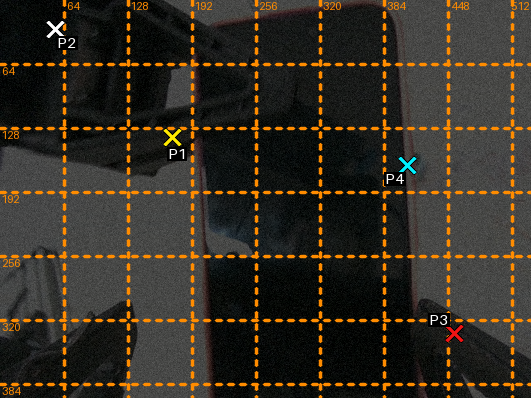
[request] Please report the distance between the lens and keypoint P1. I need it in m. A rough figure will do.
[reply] 0.11
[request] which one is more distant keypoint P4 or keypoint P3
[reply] keypoint P4
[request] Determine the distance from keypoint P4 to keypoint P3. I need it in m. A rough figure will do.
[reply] 0.05
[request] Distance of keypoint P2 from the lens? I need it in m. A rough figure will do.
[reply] 0.10
